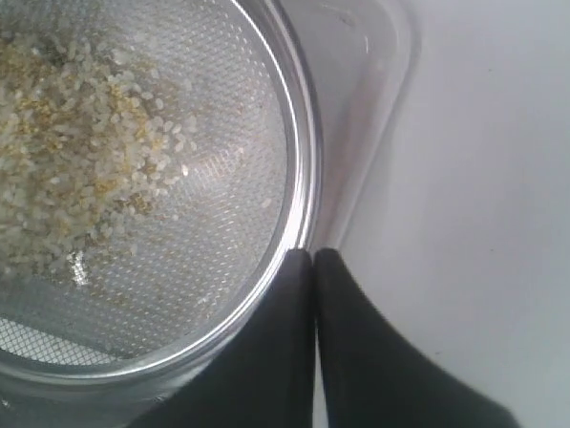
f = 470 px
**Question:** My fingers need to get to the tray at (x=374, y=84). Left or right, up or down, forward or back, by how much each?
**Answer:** right by 0.034 m; up by 0.036 m; forward by 0.117 m

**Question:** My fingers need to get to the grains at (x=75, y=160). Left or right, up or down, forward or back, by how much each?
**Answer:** left by 0.099 m; up by 0.006 m; forward by 0.098 m

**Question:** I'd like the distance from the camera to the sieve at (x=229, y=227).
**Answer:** 0.215 m

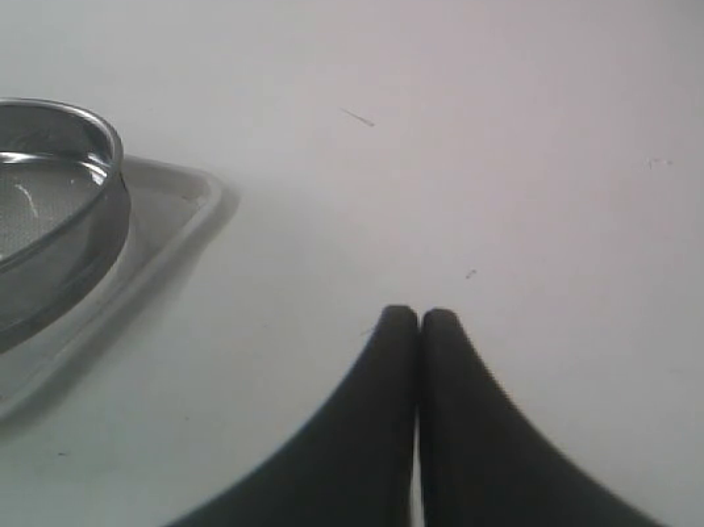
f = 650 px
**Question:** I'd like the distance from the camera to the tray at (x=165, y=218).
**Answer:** 0.393 m

